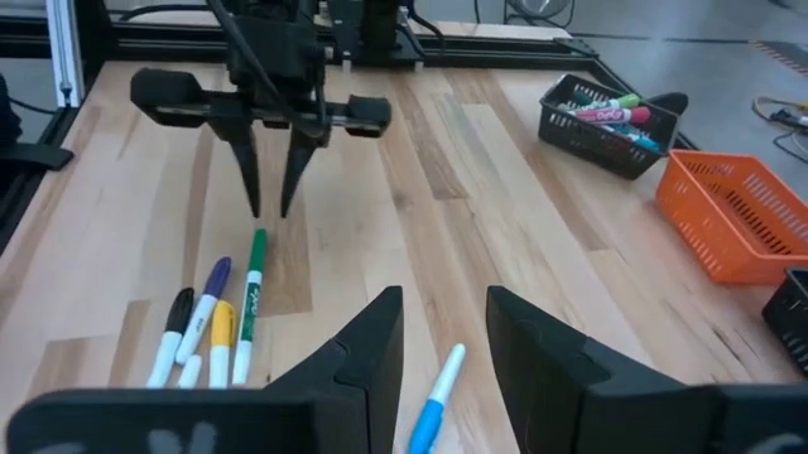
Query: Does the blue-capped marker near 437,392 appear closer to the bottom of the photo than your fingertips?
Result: yes
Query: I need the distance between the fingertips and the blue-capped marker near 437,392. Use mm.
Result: around 193 mm
